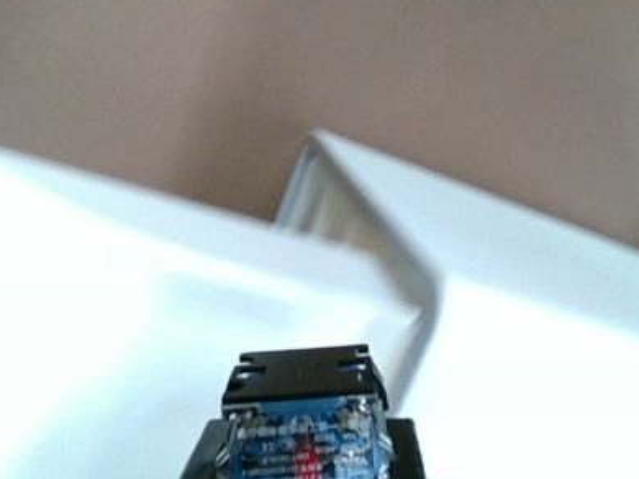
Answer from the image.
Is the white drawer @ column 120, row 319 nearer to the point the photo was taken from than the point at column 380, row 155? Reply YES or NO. YES
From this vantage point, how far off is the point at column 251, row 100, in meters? 0.45
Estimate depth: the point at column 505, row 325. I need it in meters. 0.22
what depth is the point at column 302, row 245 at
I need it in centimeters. 27
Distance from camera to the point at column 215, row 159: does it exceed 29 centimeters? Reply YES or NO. YES
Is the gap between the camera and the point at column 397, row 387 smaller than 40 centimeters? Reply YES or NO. YES
